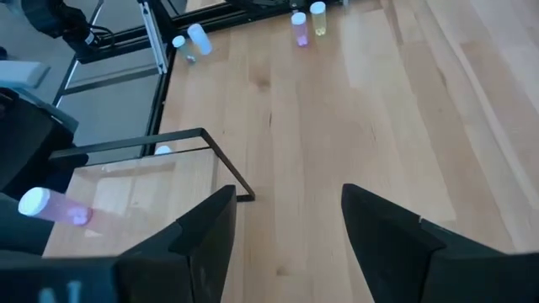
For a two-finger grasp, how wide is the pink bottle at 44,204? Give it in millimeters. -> Roughly 30 mm.
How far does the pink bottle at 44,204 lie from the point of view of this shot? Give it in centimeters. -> I'd estimate 25.6 cm.
